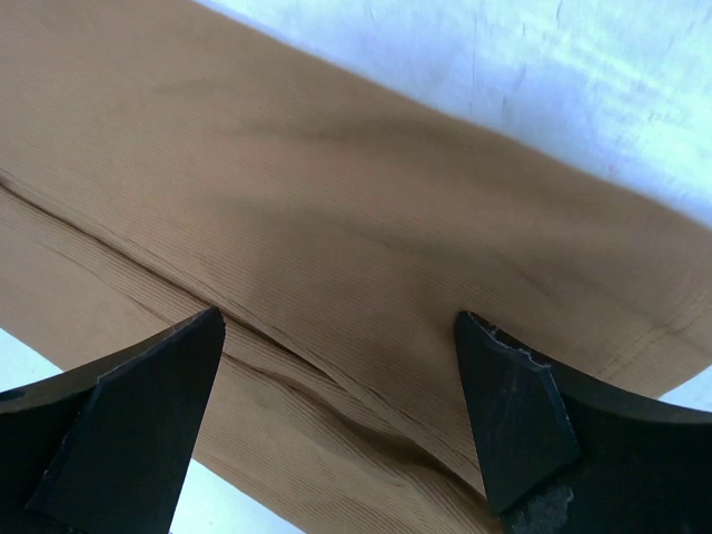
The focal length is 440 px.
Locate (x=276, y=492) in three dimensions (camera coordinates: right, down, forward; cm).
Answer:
(-3.9, 10.6, 21.0)

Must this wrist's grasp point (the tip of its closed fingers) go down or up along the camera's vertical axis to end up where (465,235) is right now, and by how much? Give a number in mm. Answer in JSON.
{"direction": "up", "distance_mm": 29}

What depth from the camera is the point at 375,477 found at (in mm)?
183

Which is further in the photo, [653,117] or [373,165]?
[373,165]

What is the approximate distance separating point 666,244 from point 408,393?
0.097 meters

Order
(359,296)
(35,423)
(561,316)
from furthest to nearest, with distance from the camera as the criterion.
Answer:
(359,296), (561,316), (35,423)

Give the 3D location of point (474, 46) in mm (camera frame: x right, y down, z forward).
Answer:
(34, -66, 125)

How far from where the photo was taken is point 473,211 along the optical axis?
0.455 feet

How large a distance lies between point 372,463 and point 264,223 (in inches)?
4.16

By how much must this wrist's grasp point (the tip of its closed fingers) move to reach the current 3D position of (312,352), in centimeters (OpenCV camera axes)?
(-1.2, 1.5, 2.6)

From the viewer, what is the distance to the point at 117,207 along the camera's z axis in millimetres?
184

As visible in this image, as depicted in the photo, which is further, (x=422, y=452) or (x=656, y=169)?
(x=422, y=452)

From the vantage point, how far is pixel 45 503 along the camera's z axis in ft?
0.221

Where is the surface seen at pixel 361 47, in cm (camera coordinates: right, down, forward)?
(0.1, -7.1, 13.5)

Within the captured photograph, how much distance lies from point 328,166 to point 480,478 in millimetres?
129

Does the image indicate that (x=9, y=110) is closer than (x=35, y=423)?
No

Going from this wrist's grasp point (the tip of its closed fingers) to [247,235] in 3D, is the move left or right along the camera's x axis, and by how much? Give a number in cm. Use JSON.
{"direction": "left", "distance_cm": 3.6}

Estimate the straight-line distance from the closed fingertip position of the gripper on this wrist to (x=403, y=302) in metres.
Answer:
0.025

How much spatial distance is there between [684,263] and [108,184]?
0.689ft

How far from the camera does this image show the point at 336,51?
0.138 meters

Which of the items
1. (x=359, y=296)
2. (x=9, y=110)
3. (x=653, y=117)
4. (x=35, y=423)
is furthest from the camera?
(x=9, y=110)

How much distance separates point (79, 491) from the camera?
74 mm

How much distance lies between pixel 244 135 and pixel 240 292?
6.1 centimetres

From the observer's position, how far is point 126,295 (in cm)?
19.8

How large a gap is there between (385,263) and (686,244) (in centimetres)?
8.9

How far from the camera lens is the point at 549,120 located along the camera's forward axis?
12.4cm

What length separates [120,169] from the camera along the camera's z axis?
0.178 meters
